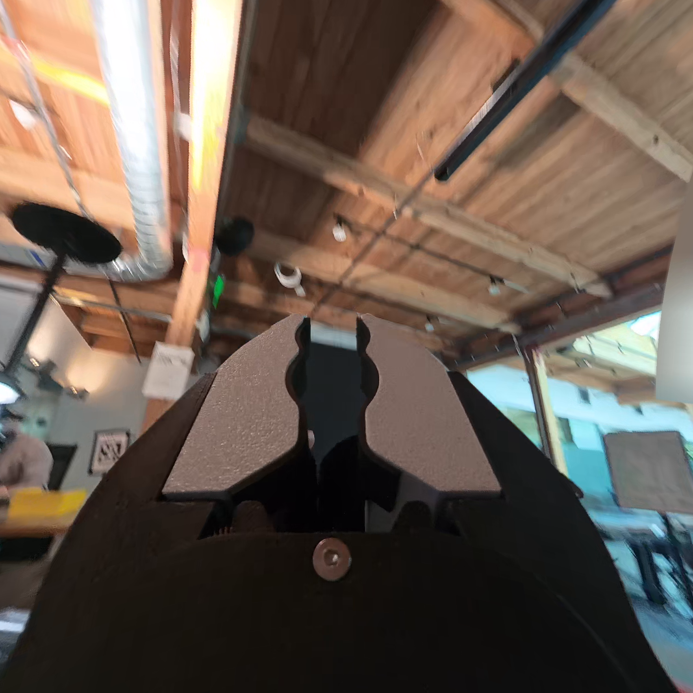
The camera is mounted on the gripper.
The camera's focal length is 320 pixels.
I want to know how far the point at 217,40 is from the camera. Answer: roughly 4.1 ft
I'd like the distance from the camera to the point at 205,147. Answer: roughly 5.7 ft
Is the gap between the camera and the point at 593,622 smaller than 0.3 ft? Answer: yes
